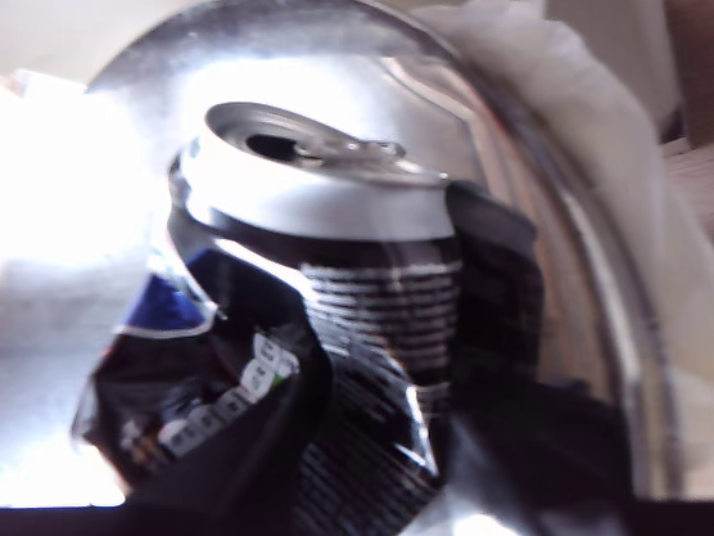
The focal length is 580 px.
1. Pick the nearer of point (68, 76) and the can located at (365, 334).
can located at (365, 334)
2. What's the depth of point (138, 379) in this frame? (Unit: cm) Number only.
14.1
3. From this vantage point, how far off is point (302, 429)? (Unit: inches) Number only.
4.8
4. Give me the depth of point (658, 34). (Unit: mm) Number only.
442
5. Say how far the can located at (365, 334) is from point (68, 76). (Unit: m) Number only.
0.312
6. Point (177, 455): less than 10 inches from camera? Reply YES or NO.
YES
